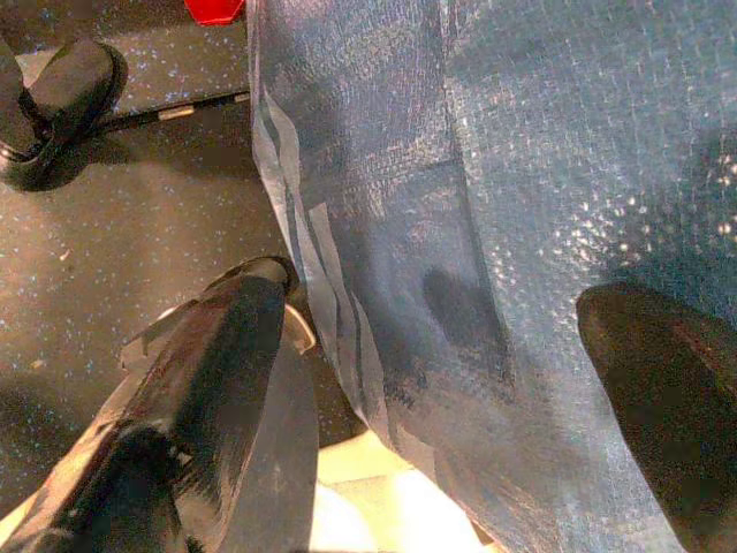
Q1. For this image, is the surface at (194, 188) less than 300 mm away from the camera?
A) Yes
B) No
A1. B

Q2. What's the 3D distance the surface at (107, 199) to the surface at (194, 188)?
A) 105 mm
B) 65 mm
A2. A

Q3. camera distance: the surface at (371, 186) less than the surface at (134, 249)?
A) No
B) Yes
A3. B

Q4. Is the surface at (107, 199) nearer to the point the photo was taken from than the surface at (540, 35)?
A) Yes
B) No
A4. B

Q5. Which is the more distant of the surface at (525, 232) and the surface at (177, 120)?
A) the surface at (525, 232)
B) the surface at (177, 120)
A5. B

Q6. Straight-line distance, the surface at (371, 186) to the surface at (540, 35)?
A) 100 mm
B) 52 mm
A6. A

